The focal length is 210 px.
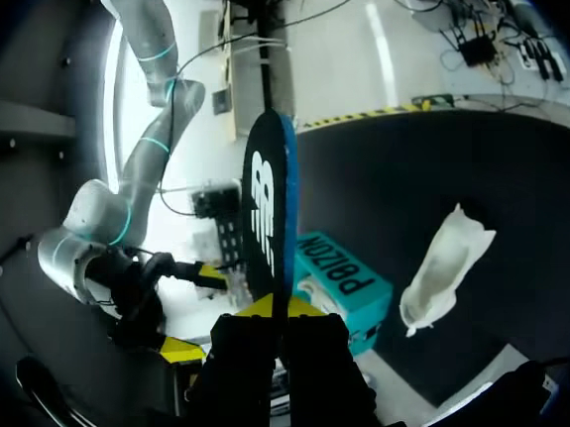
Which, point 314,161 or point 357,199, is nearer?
point 357,199

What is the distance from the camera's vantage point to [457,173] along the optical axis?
27.3 cm

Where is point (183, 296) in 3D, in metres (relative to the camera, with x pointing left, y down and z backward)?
(1.802, 1.484, -3.217)

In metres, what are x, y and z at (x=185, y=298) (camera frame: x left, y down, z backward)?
(1.778, 1.530, -3.240)

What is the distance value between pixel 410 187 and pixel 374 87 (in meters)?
1.22

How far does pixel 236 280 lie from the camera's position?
3231 mm

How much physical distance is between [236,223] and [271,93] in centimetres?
203.4

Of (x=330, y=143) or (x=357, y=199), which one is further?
(x=330, y=143)

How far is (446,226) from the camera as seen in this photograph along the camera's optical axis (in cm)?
26.2

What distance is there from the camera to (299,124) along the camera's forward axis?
2.30 m

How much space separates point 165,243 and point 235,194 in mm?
1392

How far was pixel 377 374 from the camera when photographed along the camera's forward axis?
0.48 meters

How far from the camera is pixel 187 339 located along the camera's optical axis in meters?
2.82

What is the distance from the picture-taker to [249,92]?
273.1cm

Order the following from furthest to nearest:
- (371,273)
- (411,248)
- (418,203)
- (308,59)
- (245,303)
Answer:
(245,303)
(308,59)
(371,273)
(411,248)
(418,203)

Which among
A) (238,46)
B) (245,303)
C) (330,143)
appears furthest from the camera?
(245,303)

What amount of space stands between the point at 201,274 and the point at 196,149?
9.382 feet

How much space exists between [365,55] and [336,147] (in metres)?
1.20

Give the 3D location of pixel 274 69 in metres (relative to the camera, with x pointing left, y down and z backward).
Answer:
(0.154, -2.119, -2.555)

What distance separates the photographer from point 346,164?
58.2cm

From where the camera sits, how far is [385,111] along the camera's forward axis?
1.18m

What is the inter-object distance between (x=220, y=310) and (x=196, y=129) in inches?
121.30

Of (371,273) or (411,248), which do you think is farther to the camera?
(371,273)
